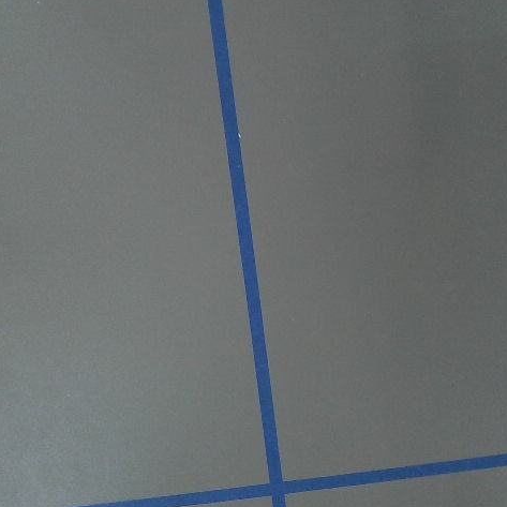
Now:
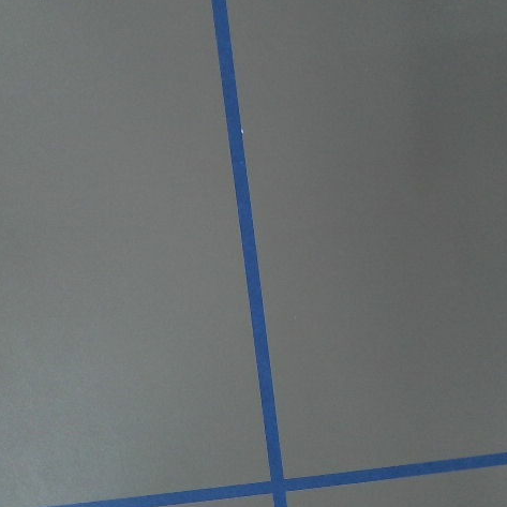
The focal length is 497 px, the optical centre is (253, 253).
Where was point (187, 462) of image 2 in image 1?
[186, 465]
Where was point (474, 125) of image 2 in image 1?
[470, 128]
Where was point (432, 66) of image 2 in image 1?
[428, 69]
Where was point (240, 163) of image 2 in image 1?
[238, 166]
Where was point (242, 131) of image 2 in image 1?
[239, 135]
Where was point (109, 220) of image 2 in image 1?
[108, 224]
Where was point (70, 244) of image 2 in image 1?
[68, 248]
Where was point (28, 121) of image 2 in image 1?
[27, 126]
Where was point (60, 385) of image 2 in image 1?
[59, 388]
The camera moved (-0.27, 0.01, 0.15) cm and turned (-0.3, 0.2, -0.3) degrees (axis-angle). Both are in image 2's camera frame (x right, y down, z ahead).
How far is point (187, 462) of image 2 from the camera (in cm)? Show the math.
In image 1: (186, 465)
Lens distortion: small
Corrected for the turn = (186, 465) rotated by (0.3, -0.2, 0.3) degrees = (183, 462)
Shift in x = 183 − 187 = -4 px, too small to triangulate
Depth by eye ≈ 38.5 cm
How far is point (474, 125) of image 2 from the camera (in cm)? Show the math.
In image 1: (470, 128)
Lens distortion: small
Corrected for the turn = (470, 128) rotated by (0.3, -0.2, 0.3) degrees = (469, 127)
Shift in x = 469 − 474 = -5 px, too small to triangulate
Depth by eye ≈ 35.8 cm
